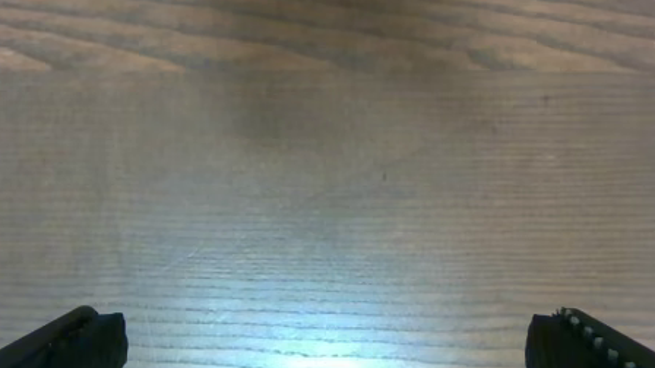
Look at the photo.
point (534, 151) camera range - 0.285 m.
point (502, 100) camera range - 0.283 m.
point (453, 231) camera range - 0.282 m.
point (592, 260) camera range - 0.289 m.
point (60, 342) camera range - 0.082 m.
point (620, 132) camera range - 0.289 m.
